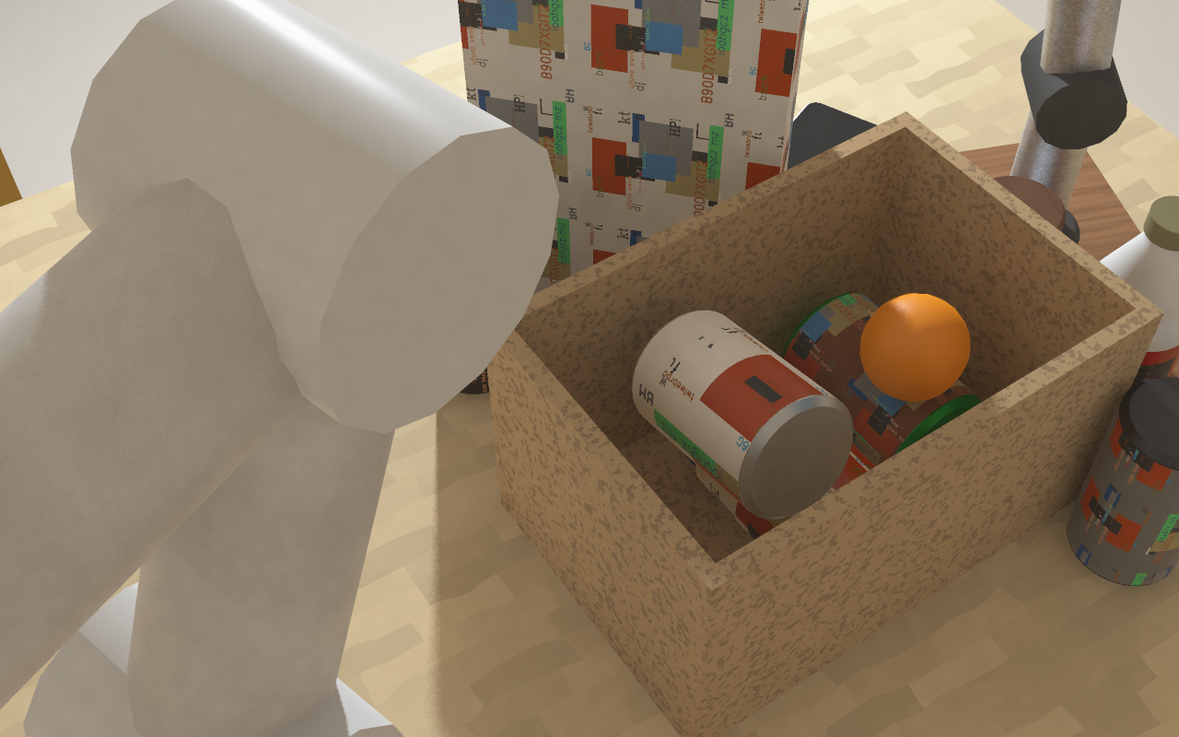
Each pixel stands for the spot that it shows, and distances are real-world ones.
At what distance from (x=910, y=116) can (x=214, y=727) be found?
550 millimetres

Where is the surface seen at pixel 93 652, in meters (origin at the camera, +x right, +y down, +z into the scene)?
(-0.190, 0.109, 0.534)

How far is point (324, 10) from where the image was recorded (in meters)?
2.633

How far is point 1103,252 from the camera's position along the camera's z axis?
1002 millimetres

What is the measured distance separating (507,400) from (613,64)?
0.677 feet

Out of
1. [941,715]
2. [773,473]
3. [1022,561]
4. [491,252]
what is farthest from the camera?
[1022,561]

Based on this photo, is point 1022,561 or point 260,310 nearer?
point 260,310

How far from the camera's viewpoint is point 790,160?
105.7 centimetres

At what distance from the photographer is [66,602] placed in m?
0.371

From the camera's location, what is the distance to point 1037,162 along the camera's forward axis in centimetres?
90.9

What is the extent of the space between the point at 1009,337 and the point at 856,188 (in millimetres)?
129

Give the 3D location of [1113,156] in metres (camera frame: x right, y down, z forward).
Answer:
(0.402, -0.163, 1.069)

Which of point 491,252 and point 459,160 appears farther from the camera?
point 491,252

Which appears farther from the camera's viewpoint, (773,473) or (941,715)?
(941,715)

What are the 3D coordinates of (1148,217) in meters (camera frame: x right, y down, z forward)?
(0.304, -0.082, 0.757)

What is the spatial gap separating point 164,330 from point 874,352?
1.621 feet

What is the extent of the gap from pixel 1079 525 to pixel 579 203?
14.31 inches

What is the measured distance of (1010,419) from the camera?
2.321 feet

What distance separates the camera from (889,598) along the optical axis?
0.780 metres

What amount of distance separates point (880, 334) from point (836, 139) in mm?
329

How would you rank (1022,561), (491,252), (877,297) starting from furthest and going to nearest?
(877,297)
(1022,561)
(491,252)

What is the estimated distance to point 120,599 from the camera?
0.548 m

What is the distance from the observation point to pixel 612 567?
0.735 m
